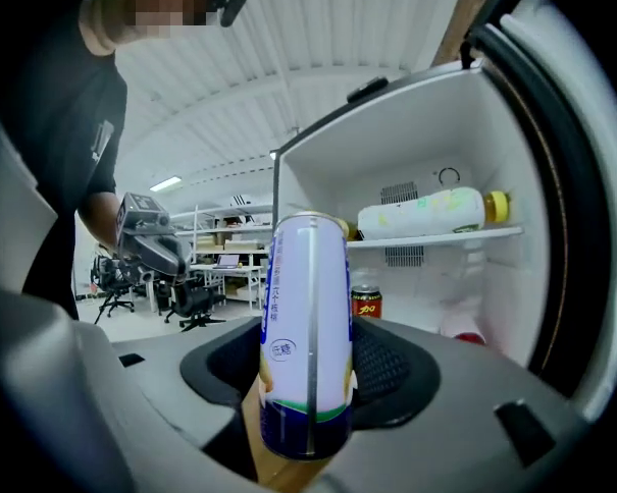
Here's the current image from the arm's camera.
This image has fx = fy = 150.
**Question:** Depth order question: does the can located at (307, 331) come after the spot at (411, 134) going away from the camera? Answer yes or no.
**Answer:** No.

**Question:** Depth order question: does the spot at (392, 152) come after the spot at (375, 332) going away from the camera? Answer yes or no.
**Answer:** Yes.

**Question:** Depth order question: does the spot at (426, 226) come after the spot at (246, 241) going away from the camera? Answer yes or no.
**Answer:** No.

**Question:** Depth order question: does the spot at (317, 262) come after the spot at (266, 214) going away from the camera? Answer yes or no.
**Answer:** No.

**Question:** In three-dimensional space, how far apart are the spot at (426, 226) and the can located at (307, 331)? In m, please. Round it. Number only.
**Answer:** 0.23

**Question:** So how far is the spot at (375, 332) from the spot at (392, 152)? In m, please. Round it. Number only.
**Answer:** 0.38

